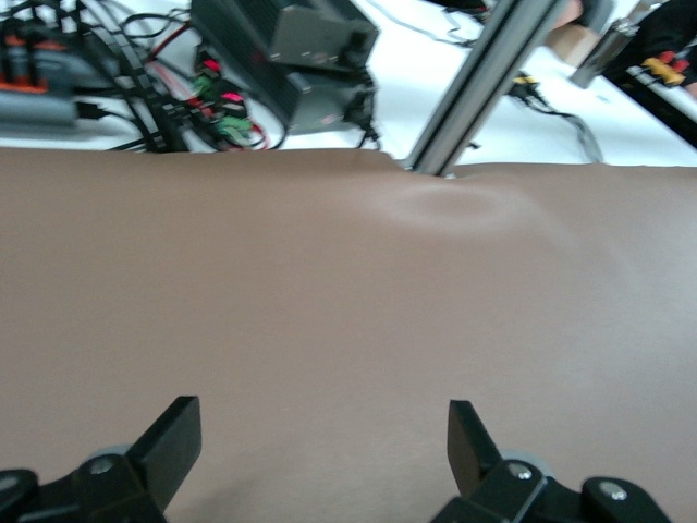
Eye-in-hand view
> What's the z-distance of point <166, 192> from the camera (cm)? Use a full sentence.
Point <166, 192> is at a depth of 33.1 cm.
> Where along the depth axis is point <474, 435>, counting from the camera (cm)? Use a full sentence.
Looking through the camera, point <474, 435> is about 12.5 cm away.
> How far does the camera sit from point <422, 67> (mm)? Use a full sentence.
From where the picture was taken, point <422, 67> is about 743 mm away.
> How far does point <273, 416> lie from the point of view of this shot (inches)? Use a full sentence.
The camera is separated from point <273, 416> by 9.9 in.
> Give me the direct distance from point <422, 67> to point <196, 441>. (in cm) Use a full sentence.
The direct distance between point <422, 67> and point <196, 441> works out to 74.6 cm.
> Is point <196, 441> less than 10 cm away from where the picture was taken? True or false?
False
